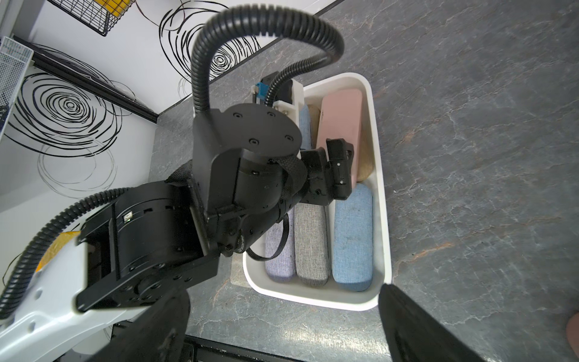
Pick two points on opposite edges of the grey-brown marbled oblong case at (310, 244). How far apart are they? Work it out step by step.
Actual size ~ 5.9 cm
Edges: (294, 245), (327, 243)
Apparent size = sqrt((327 - 294)**2 + (245 - 243)**2) = 33 px
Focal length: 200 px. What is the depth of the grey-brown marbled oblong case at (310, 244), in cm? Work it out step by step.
Depth = focal length * actual size / apparent size = 200 * 5.9 / 33 = 35.8 cm
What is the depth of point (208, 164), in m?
0.116
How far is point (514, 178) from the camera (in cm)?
27.0
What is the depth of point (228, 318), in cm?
45.0
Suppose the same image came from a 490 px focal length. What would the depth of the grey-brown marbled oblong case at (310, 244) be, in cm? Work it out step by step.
Depth = focal length * actual size / apparent size = 490 * 5.9 / 33 = 87.6 cm
